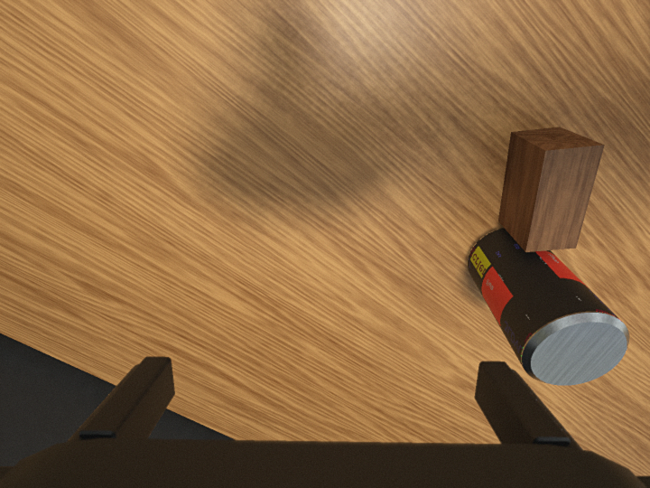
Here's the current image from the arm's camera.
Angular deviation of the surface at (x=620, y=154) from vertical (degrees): 90
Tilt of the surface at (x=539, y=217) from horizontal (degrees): 0
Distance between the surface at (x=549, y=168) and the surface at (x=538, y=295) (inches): 3.4
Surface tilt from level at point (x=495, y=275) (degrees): 90
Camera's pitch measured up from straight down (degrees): 30
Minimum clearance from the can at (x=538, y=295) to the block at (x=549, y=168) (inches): 0.2
